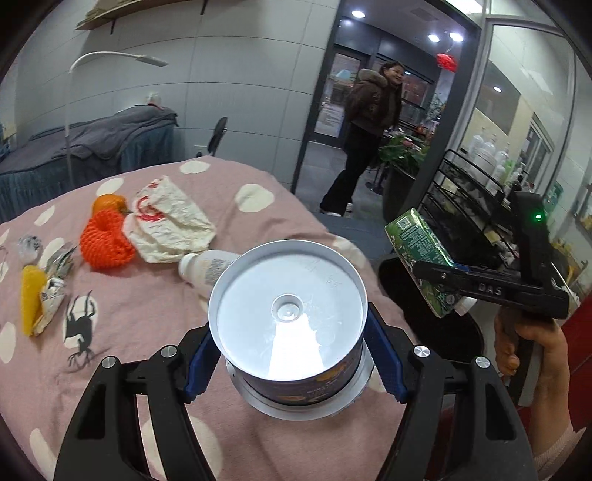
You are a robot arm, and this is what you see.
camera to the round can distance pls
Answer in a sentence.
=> Relative to the camera, the round can sits at a depth of 0.092 meters.
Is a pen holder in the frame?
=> Nope.
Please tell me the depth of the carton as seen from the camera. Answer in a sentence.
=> From the viewpoint of this photo, the carton is 0.219 meters away.
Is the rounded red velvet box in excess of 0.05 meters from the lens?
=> I'd need a view that shows the rounded red velvet box, and this one doesn't.
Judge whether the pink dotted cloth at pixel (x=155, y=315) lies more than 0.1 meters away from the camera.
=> Yep.
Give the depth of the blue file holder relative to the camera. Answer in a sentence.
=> I don't see a blue file holder.
